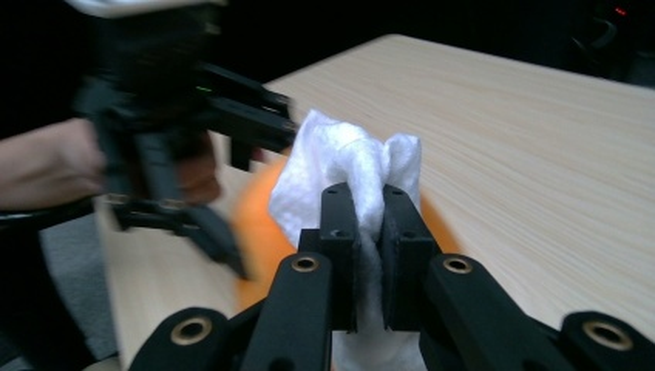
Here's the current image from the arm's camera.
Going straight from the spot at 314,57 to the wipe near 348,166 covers 68.1 centimeters.
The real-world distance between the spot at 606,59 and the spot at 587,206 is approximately 161.0 centimeters.
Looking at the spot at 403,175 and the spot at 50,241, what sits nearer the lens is the spot at 403,175.
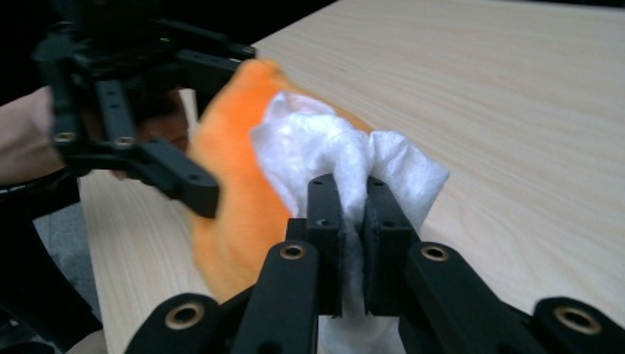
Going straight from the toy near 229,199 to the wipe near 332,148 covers 4.1 centimeters.
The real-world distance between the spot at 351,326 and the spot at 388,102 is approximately 28.9 centimeters.
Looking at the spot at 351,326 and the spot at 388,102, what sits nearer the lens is the spot at 351,326.
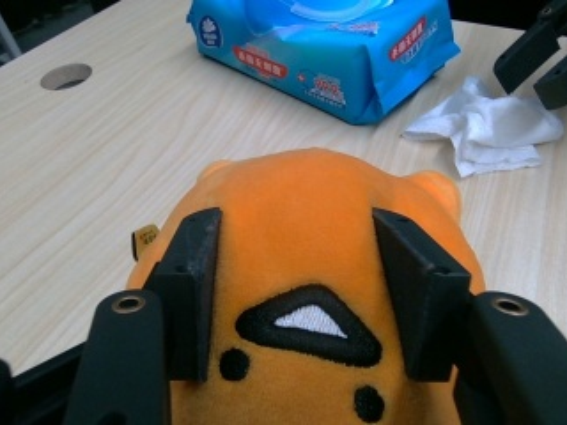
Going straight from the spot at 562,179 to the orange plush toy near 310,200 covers 23.1 centimeters.
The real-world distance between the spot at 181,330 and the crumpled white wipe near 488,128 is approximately 24.3 centimeters.
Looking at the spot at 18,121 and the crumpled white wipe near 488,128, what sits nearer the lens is the crumpled white wipe near 488,128.
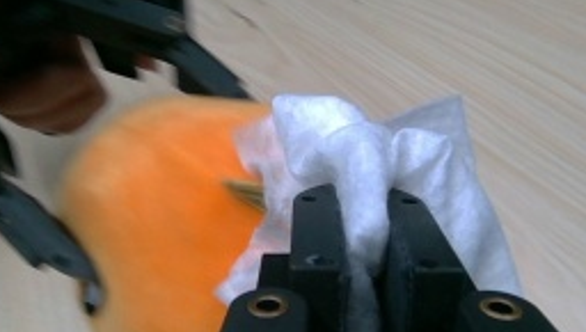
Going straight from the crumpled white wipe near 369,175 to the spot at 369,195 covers 0.5 centimeters.
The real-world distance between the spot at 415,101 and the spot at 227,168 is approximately 19.9 centimeters.
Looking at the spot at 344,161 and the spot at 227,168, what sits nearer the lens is the spot at 344,161.
